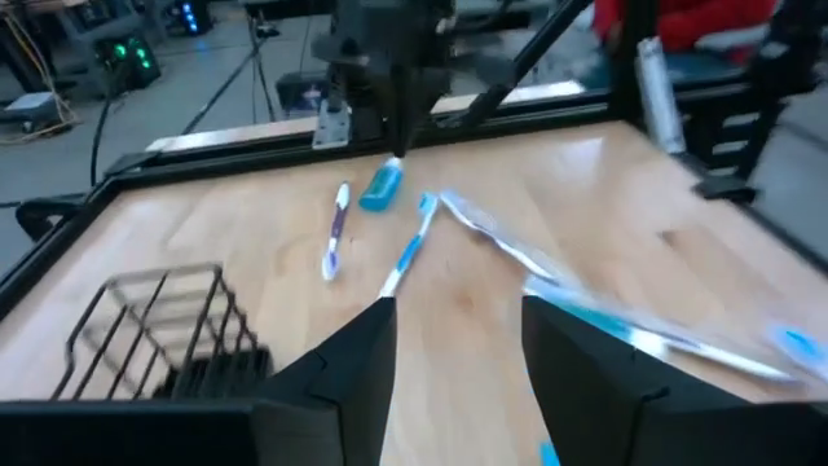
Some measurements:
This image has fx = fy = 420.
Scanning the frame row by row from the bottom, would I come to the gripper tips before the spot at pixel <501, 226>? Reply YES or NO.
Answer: YES
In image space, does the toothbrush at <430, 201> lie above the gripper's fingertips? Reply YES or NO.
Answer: YES
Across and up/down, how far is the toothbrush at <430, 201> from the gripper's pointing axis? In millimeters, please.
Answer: Right by 2mm and down by 64mm
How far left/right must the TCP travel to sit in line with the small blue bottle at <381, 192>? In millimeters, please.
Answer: Left by 53mm
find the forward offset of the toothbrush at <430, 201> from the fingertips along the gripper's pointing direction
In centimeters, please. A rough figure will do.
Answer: 35cm
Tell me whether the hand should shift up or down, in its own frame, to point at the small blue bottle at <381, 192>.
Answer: Down
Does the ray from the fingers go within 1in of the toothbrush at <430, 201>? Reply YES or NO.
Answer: NO
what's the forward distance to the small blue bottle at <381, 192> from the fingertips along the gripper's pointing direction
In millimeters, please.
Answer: 367mm
